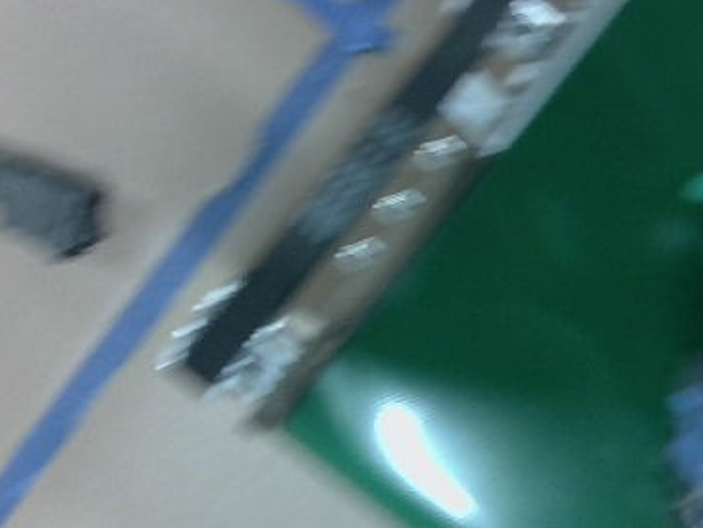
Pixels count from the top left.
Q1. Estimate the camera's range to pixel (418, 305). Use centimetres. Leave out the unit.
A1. 23.7

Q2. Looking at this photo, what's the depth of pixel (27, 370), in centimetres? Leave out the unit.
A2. 26.8

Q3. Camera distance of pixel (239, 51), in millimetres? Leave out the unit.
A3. 252

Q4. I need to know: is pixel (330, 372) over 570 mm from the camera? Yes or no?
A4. no

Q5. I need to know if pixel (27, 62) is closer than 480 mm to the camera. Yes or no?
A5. yes

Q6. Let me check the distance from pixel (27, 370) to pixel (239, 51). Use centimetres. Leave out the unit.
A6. 11.0

